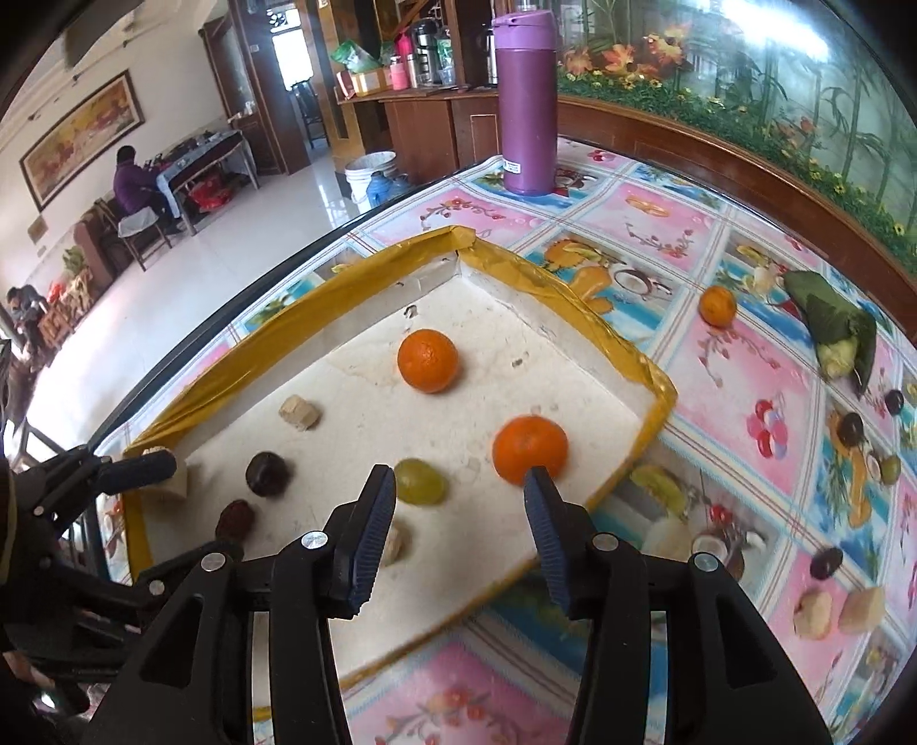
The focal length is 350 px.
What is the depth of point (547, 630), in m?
0.128
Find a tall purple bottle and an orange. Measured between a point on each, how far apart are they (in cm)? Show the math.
Tall purple bottle: at (523, 97), depth ≈ 26.3 cm
Orange: at (526, 443), depth ≈ 15.6 cm
Offset across the image ≈ 31.6 cm
Depth offset = 26.3 - 15.6 = 10.7 cm
Total distance = √(offset across the image² + depth offset²) = √(31.6² + 10.7²) = 33.4 cm
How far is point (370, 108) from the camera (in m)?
1.501
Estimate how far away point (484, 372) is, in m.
0.211
